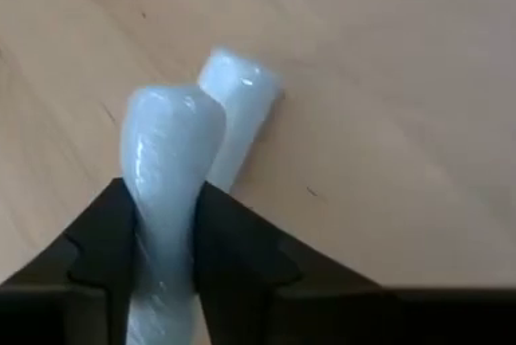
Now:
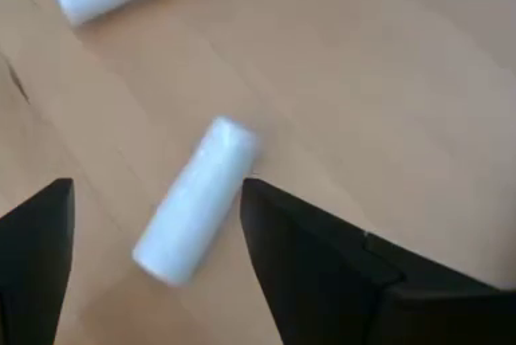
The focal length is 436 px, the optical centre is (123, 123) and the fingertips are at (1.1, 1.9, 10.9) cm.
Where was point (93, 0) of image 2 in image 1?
out of view
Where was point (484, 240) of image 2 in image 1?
out of view
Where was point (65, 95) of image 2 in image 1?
[36, 39]
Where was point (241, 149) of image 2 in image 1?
[250, 91]
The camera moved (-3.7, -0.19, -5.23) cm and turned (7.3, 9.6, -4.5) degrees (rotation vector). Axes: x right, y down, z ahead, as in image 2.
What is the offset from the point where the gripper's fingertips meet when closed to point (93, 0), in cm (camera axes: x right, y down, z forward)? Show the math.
Same point in image 1: out of view, so can't triangulate
Depth ≈ 23.4 cm
Right of the camera = (x - centre x) * depth / focal length = (93 - 123) * 23.4 / 436 = -1.6 cm
Down from the camera = (y - centre y) * depth / focal length = (0 - 123) * 23.4 / 436 = -6.6 cm
From the fingertips = (right, down, depth) - fingertips = (-1.6, -6.6, 23.4) - (1.1, 1.9, 10.9) = (-2.7, -8.5, 12.5) cm
If I closed now, would that point be between the fingertips? no
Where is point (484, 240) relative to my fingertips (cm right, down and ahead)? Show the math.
Same point in image 1: out of view, so can't triangulate
Depth ≈ 18.2 cm
Right of the camera ≈ 15.3 cm
Down from the camera ≈ 5.0 cm
From the fingertips = (right, down, depth) - fingertips = (15.3, 5.0, 18.2) - (1.1, 1.9, 10.9) = (14.2, 3.1, 7.3) cm
If I closed now, would that point be between the fingertips? no
